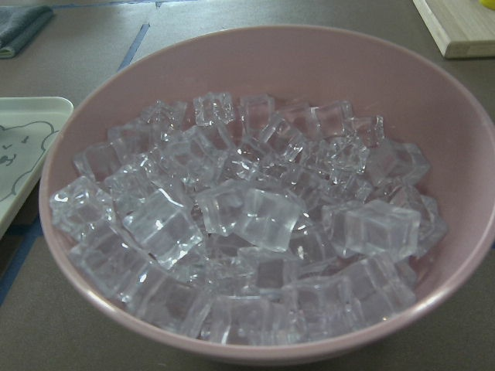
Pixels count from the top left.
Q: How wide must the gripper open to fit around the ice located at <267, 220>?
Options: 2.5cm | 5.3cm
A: 2.5cm
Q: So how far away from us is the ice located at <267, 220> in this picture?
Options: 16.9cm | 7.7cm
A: 16.9cm
